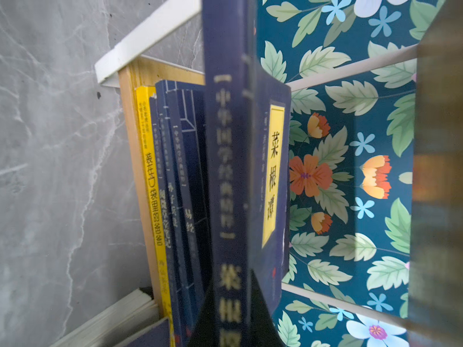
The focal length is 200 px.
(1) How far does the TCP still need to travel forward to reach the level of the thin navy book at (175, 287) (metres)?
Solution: Approximately 0.019 m.
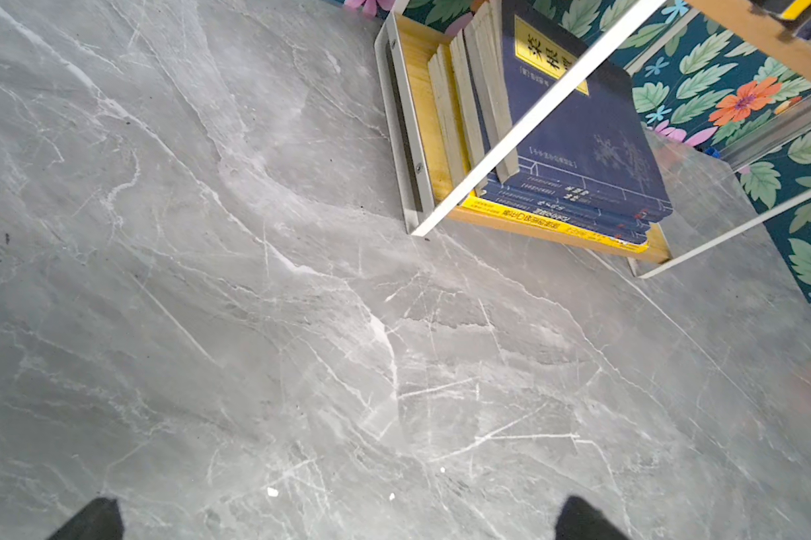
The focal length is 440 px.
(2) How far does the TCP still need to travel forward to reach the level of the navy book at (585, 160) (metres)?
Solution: Approximately 0.265 m.
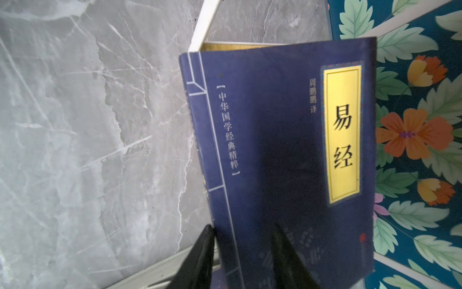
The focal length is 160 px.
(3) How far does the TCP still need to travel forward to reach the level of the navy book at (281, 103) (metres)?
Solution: Approximately 0.039 m.
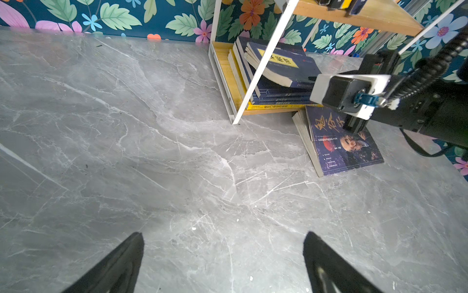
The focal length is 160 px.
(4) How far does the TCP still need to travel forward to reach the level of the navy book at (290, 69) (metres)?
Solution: Approximately 0.272 m.
